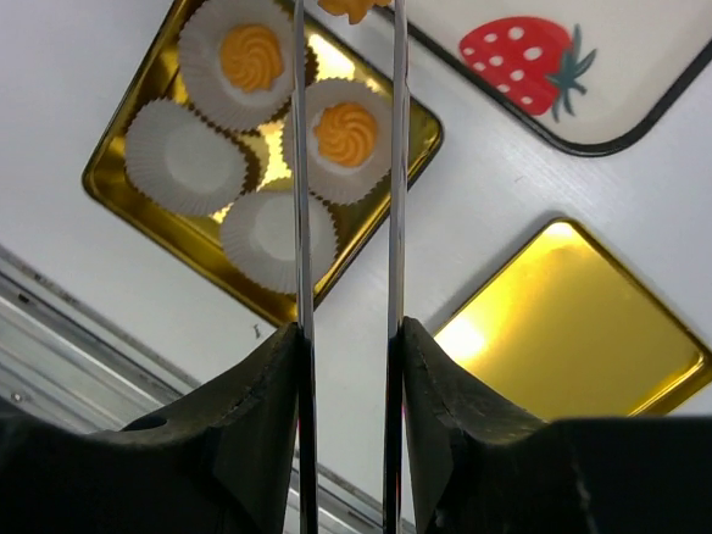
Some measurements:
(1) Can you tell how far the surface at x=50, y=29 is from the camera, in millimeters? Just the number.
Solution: 338
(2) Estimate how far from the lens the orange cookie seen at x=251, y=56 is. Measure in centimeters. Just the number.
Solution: 31.0
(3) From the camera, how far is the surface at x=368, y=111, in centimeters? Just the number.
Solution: 31.6
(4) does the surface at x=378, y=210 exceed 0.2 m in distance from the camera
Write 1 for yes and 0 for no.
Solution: 1
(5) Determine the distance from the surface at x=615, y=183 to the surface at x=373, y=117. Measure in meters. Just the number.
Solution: 0.170
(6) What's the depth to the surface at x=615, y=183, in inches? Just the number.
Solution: 12.7
